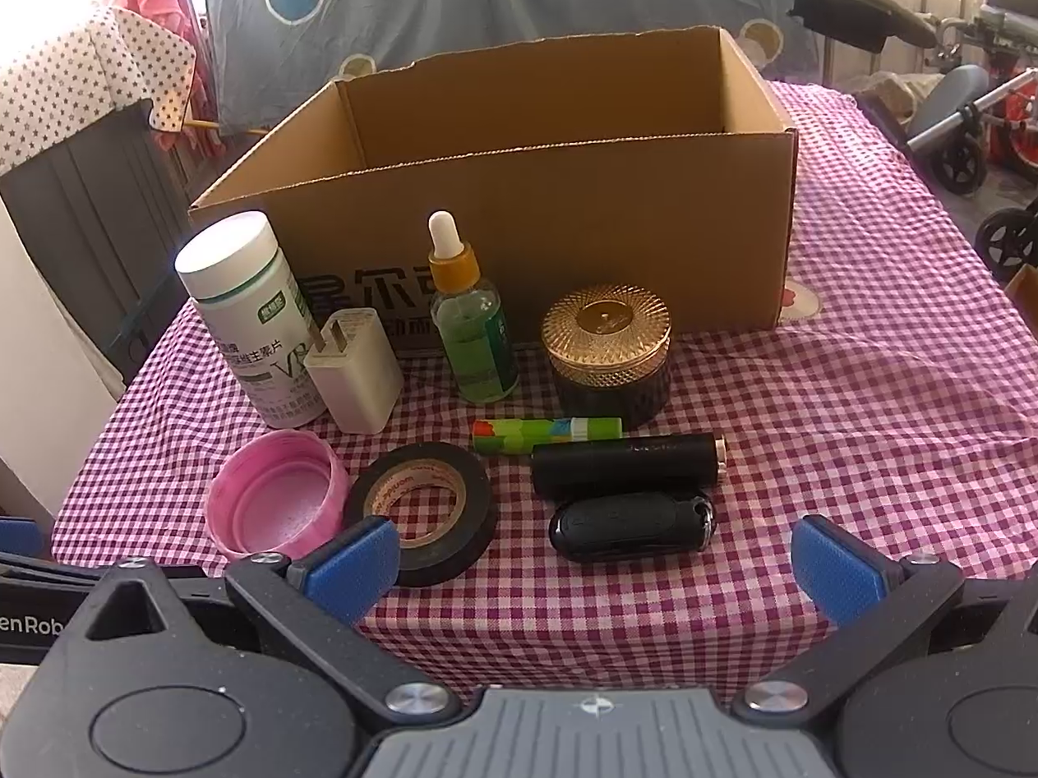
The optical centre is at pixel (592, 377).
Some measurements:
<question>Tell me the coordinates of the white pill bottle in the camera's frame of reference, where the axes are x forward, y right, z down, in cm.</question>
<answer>(23.2, -15.8, -4.5)</answer>
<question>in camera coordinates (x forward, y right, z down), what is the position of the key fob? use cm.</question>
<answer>(22.3, 1.1, 5.5)</answer>
